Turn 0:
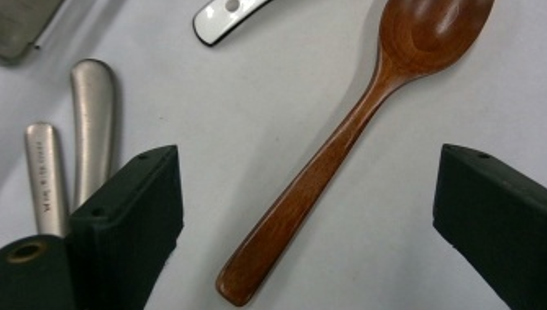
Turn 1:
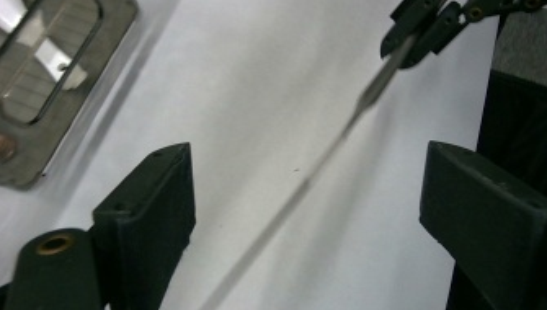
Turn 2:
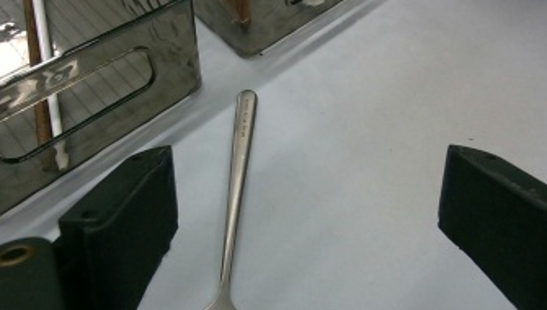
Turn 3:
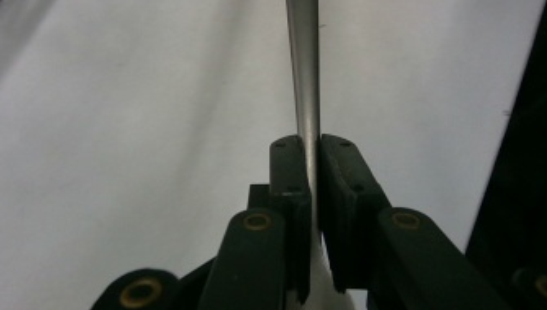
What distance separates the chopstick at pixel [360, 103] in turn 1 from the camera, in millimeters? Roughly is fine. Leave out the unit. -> 232
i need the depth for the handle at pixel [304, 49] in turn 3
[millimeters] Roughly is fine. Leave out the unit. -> 93
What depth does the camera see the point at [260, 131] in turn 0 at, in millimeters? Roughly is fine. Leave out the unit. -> 155
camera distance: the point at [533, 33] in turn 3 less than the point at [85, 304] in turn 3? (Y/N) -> N
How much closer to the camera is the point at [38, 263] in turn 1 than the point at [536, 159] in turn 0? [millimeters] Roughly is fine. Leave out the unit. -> 95
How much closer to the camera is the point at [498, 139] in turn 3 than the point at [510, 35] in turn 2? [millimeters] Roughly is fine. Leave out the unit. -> 106
